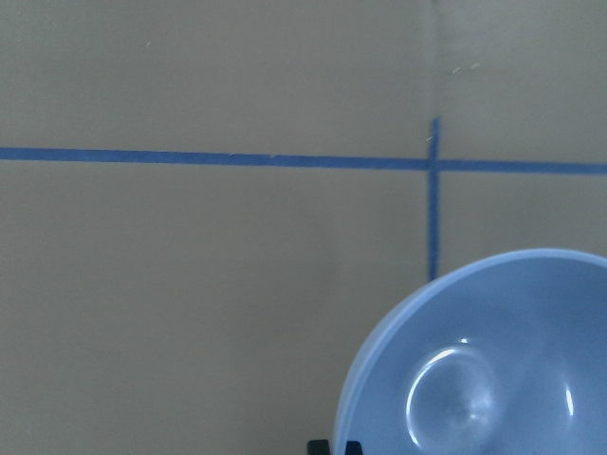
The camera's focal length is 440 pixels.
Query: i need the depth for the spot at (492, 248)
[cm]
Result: About 36.0 cm.
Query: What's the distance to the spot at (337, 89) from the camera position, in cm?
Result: The spot at (337, 89) sits about 36.5 cm away.
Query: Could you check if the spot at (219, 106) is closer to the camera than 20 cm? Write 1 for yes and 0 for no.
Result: 0
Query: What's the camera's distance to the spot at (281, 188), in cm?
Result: Depth: 35.6 cm.
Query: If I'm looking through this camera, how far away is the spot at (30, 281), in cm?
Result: Around 34.0 cm.
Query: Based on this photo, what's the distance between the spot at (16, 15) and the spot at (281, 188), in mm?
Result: Just about 259 mm.
